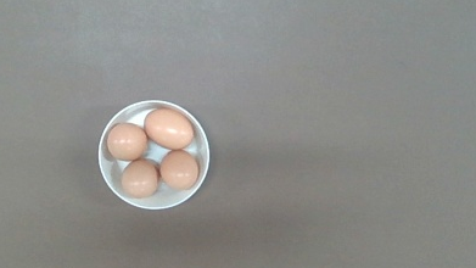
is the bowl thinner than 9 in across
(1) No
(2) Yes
(2) Yes

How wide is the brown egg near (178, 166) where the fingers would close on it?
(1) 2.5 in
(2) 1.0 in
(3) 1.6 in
(3) 1.6 in

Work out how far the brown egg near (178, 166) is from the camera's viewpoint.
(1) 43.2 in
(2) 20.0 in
(2) 20.0 in

